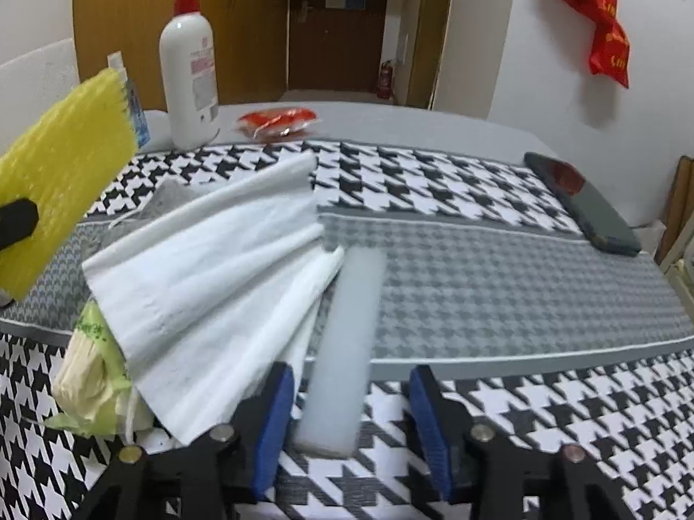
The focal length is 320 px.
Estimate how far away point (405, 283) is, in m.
0.17
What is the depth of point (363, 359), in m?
0.13
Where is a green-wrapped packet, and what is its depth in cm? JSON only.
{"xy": [88, 379], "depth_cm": 8.0}
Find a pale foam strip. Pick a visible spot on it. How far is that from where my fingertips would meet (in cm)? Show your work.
Where the fingertips would meet: pixel (353, 378), depth ≈ 12.9 cm
Pale foam strip: pixel (345, 347), depth ≈ 12.9 cm
Forward = object depth - fingertip depth = 12.9 - 12.9 = 0.0 cm
Right of the fingertips ≈ -0.3 cm
Down from the fingertips ≈ -1.3 cm
Distance = sqrt(forward^2 + right^2 + down^2) = sqrt(0.0^2 + (-0.3)^2 + (-1.3)^2) = 1.3 cm
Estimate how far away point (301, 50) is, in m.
2.81
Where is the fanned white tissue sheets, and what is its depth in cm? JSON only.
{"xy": [214, 290], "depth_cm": 10.3}
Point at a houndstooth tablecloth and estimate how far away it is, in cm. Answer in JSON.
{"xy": [508, 269], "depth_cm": 18.5}
